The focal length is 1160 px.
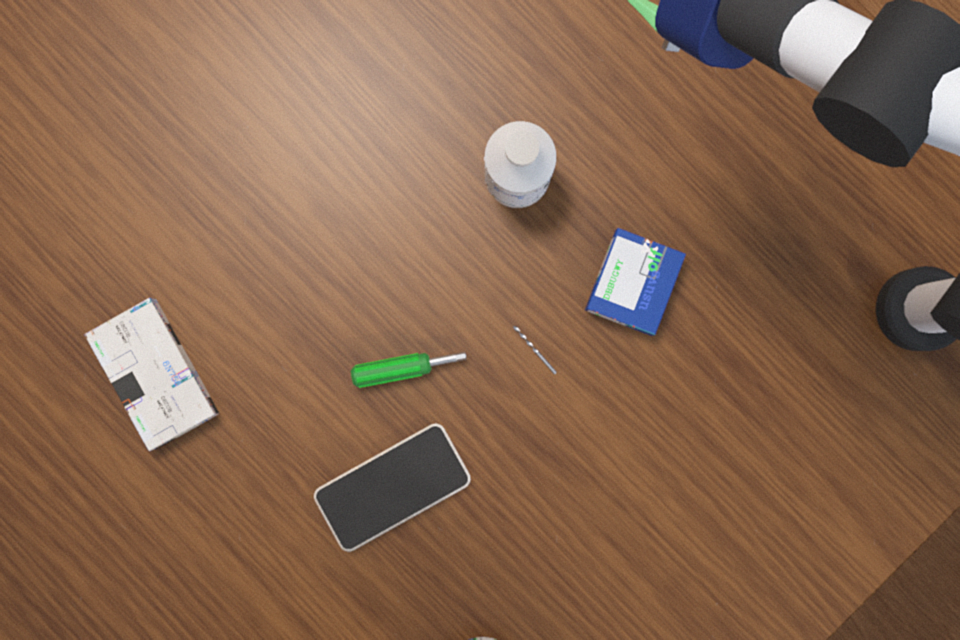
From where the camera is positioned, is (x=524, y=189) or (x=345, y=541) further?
(x=345, y=541)

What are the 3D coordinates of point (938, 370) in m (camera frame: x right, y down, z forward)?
(0.456, 0.050, 1.153)

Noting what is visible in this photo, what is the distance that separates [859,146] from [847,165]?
1.720 feet

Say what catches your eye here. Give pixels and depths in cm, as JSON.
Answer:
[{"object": "phone", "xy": [392, 487], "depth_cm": 114.1}, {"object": "box", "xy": [151, 374], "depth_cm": 112.9}]

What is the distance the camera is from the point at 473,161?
45.77 inches

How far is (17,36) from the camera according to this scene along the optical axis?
116.9 cm

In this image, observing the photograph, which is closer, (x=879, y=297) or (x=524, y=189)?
(x=524, y=189)

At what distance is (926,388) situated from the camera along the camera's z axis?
115.2cm

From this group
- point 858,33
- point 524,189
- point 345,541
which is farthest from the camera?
point 345,541

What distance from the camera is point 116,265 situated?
1.16 metres

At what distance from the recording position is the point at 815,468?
1149 mm

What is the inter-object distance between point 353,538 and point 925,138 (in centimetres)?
70.1

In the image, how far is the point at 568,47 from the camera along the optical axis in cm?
116.7

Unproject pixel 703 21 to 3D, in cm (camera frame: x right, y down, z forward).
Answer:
(14.1, -18.8, 73.1)

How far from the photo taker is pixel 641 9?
808 millimetres

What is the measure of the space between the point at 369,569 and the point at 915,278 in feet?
1.98

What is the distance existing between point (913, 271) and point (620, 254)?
0.28m

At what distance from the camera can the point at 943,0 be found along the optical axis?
2.02 metres
